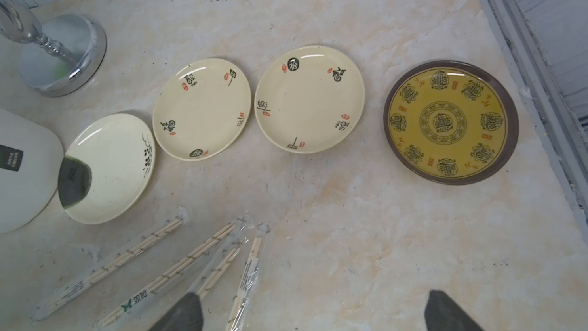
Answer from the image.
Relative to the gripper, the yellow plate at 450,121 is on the right.
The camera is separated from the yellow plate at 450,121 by 32.2 centimetres.
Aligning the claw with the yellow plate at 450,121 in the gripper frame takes 16.0 centimetres right and 3.1 centimetres down.
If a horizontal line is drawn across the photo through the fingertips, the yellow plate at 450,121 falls above it.
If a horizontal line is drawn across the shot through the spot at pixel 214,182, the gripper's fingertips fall below it.
